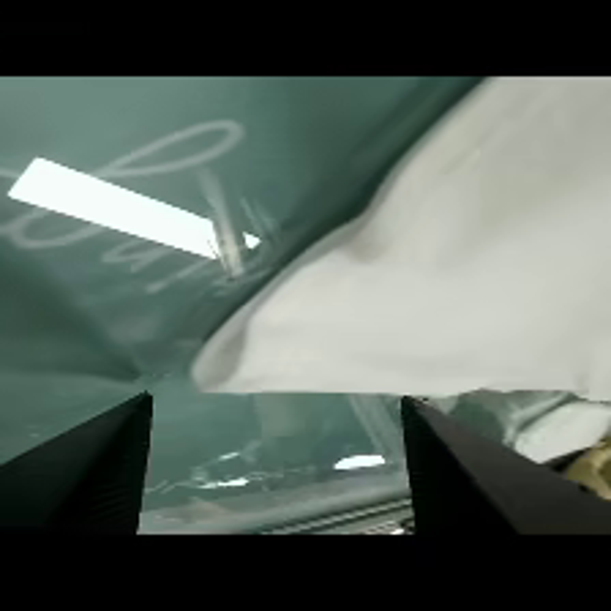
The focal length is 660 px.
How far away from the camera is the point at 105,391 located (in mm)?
189

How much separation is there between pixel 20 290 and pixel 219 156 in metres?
0.05

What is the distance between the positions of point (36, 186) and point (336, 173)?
0.07 m

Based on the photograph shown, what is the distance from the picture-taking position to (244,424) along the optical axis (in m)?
0.25

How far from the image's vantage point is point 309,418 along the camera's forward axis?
10.65 inches

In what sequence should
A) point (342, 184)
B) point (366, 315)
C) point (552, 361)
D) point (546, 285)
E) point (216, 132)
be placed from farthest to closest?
point (552, 361) > point (546, 285) > point (366, 315) > point (342, 184) > point (216, 132)

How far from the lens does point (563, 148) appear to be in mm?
187

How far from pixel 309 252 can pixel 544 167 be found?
0.246 feet

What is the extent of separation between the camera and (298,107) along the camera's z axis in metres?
0.14

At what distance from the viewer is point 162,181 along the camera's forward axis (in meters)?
0.14

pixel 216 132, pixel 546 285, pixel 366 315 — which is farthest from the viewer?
pixel 546 285

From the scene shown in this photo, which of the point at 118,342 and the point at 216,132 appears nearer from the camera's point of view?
the point at 216,132

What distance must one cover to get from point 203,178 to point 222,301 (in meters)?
0.05

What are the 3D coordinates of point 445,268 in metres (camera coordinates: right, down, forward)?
(0.053, -0.016, 0.214)

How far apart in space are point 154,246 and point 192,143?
2.9 centimetres

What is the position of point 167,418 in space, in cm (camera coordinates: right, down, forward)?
(-3.9, 3.4, 21.8)

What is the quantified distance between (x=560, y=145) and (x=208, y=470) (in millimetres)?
177

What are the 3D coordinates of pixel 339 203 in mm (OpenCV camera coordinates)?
(14, -29, 165)

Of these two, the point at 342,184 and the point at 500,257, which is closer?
the point at 342,184

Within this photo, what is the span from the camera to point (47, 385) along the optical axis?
0.576ft

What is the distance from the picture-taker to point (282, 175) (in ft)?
0.49

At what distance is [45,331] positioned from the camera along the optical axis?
0.16 metres

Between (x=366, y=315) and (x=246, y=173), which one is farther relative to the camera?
(x=366, y=315)
